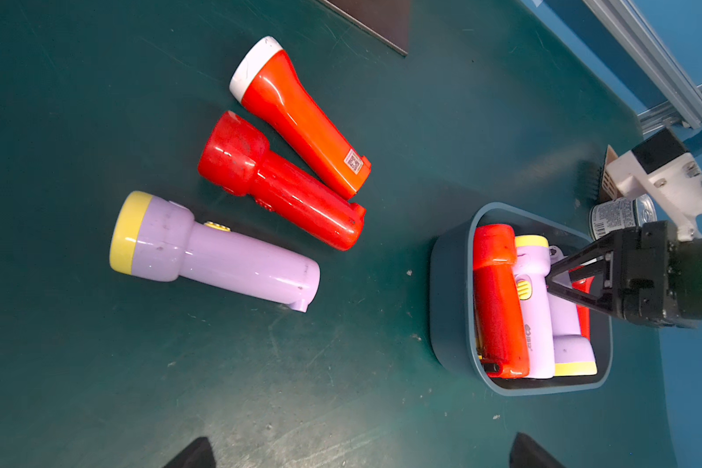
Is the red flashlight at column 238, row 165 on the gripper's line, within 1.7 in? No.
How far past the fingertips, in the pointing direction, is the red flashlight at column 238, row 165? Still 13.4 cm.
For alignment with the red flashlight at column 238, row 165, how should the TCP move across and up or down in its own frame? The gripper should go 7.9 cm to the left and 5.6 cm up.
